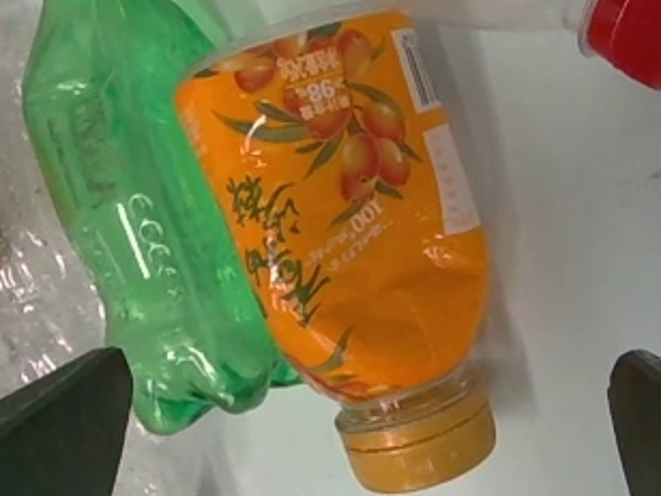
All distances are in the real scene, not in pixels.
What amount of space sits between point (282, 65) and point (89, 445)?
9.0 cm

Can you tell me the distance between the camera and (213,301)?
22.9 centimetres

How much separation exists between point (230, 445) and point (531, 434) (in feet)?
0.394

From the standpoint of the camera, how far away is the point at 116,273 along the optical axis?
0.771 ft

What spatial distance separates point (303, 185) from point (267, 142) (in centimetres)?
1.2

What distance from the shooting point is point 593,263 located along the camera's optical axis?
20.4 cm

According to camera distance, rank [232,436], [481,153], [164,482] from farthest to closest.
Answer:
[232,436] → [164,482] → [481,153]

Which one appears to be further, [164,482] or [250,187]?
[164,482]

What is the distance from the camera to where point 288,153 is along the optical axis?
182mm

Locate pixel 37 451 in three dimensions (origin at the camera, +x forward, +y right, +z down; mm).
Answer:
(112, -39, 27)

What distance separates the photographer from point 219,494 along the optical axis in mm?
311

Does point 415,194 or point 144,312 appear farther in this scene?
point 144,312

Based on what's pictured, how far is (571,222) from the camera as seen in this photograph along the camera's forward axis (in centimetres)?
20.6

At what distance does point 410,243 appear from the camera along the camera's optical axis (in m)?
0.195

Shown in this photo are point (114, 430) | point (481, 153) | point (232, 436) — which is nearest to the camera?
point (114, 430)

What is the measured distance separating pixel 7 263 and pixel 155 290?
2.65 inches

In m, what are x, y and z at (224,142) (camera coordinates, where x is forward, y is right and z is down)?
(0.185, -0.023, -0.023)

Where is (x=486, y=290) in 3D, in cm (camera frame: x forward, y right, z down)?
(22.4, 4.2, 1.2)

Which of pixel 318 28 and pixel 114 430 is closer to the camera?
pixel 114 430

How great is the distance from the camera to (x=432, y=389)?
20.3cm

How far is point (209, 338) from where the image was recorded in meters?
0.228

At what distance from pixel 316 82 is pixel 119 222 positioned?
79 millimetres

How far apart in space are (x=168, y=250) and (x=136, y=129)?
0.109 feet
